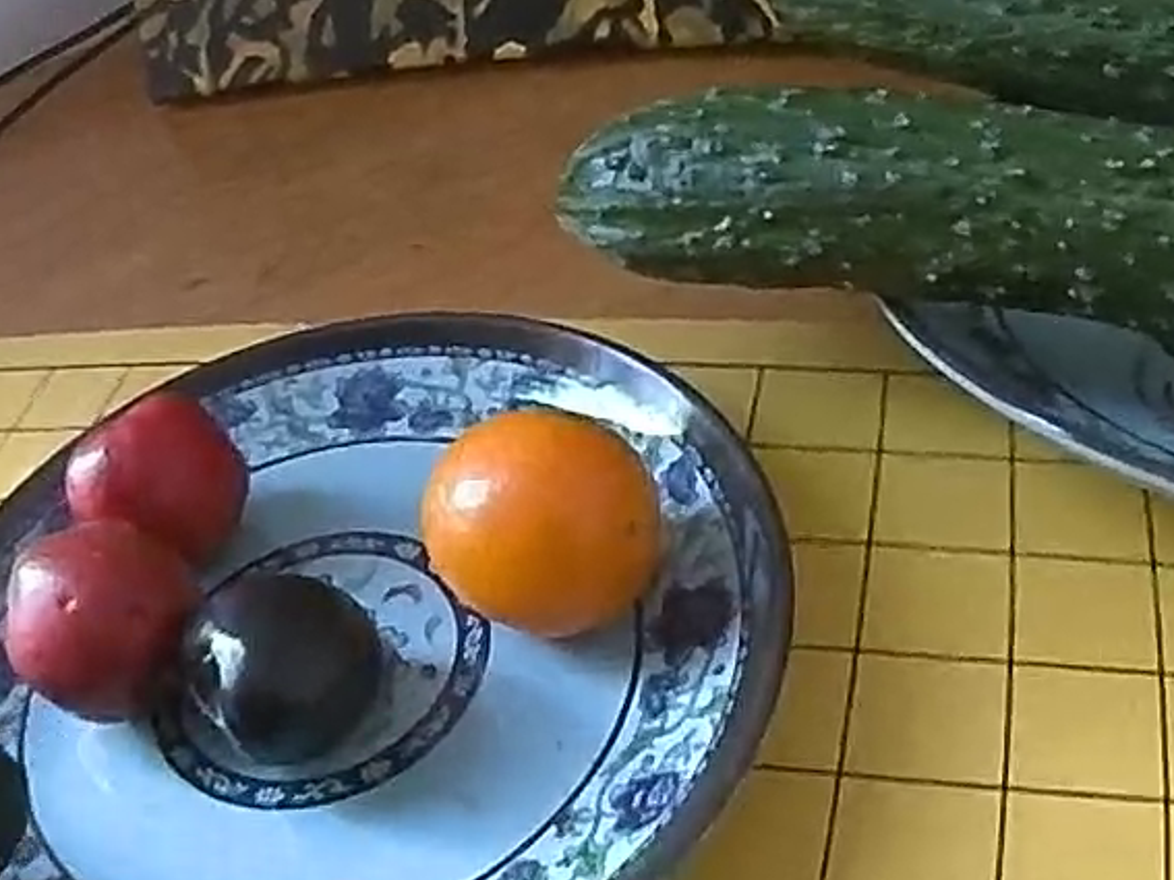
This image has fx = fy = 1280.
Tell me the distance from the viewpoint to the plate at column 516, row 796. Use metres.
0.176 metres
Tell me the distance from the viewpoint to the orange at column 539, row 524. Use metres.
0.174 metres
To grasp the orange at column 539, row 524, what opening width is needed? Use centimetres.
3.5 centimetres
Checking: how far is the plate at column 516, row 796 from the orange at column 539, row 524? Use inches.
1.5 inches
